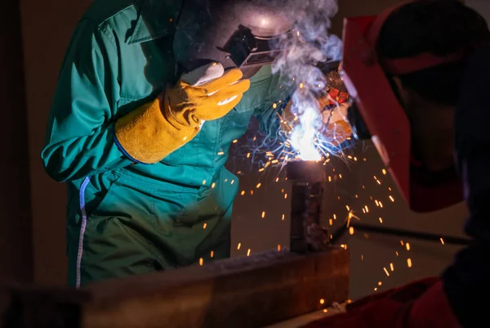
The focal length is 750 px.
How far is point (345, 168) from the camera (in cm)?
214.2
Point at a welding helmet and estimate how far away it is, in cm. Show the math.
Location: (389, 111)
Endpoints: (354, 18), (429, 209)
Span in pixels = sqrt((429 - 354)^2 + (209 - 18)^2) = 205 px
Real span ≈ 34.0 cm
Distance from the camera = focal length * real span / span in pixels = 750 * 34.0 / 205 = 124.4 cm
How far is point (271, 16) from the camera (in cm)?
152.4
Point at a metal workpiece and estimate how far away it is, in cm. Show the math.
Location: (307, 206)
Endpoints: (305, 161), (309, 250)
Span in pixels = sqrt((309 - 305)^2 + (250 - 161)^2) = 89 px
Real span ≈ 17.6 cm
Distance from the camera = focal length * real span / span in pixels = 750 * 17.6 / 89 = 148.3 cm
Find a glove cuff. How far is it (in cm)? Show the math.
Location: (151, 133)
Endpoints: (115, 134), (198, 131)
Span in pixels = sqrt((198 - 115)^2 + (134 - 131)^2) = 83 px
Real span ≈ 17.3 cm
Distance from the camera = focal length * real span / span in pixels = 750 * 17.3 / 83 = 156.3 cm
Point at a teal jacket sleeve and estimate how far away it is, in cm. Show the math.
Location: (85, 109)
Endpoints: (75, 179), (95, 24)
Span in pixels = sqrt((95 - 75)^2 + (179 - 24)^2) = 156 px
Real span ≈ 32.1 cm
Distance from the camera = focal length * real span / span in pixels = 750 * 32.1 / 156 = 154.3 cm
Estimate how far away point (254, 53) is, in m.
1.561
